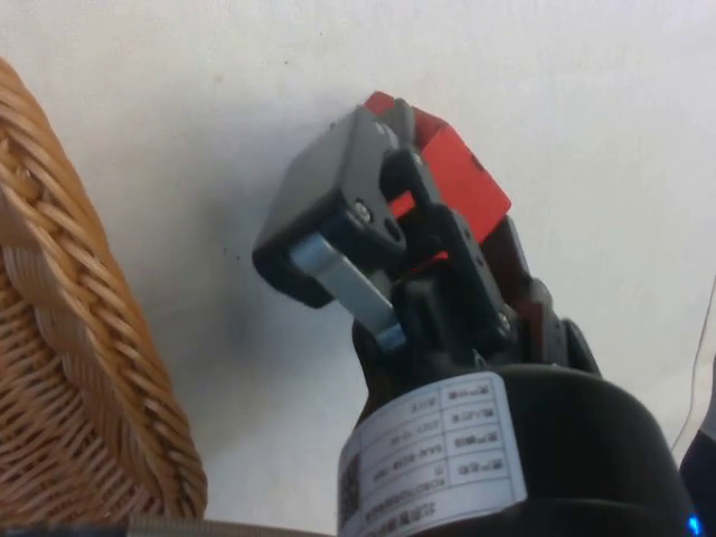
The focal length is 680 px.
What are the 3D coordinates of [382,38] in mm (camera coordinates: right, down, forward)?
(8, -90, 255)

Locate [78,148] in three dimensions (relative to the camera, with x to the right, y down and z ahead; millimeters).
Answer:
(-92, -43, 225)

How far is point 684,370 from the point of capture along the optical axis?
0.452 m

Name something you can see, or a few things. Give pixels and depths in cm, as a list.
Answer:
- cube [461, 181]: 23.7 cm

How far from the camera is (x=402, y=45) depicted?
0.260 meters

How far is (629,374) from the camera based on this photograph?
1.398 feet

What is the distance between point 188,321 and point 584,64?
0.205m

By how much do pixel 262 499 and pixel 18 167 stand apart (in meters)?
0.221

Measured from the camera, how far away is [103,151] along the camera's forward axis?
228 mm

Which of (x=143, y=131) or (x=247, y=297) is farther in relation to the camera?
(x=247, y=297)

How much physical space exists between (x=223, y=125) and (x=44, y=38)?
0.201 ft

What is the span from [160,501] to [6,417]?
6.1cm

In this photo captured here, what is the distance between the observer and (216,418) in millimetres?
298

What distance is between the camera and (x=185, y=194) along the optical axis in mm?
247

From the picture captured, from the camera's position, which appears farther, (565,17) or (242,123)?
(565,17)

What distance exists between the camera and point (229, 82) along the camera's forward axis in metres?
0.236

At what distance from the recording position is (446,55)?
10.66 inches
